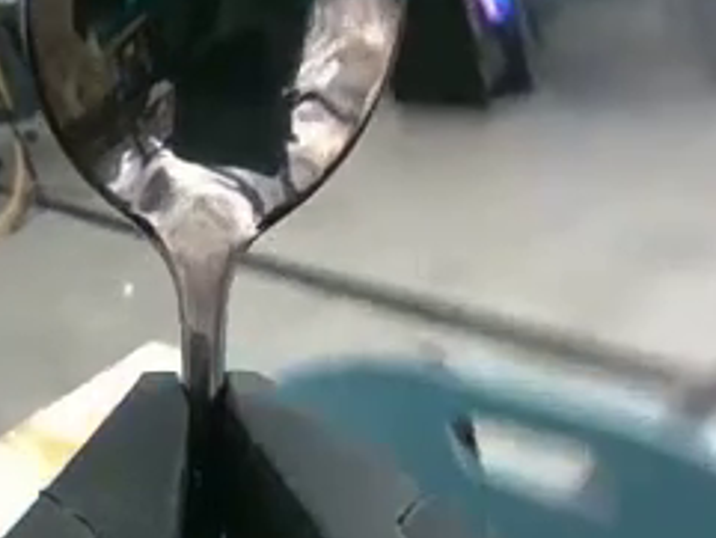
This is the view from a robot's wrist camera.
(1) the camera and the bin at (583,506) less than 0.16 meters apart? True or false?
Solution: False.
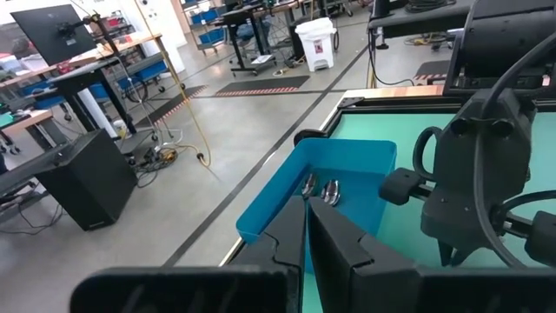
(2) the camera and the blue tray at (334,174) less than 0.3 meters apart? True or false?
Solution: False.
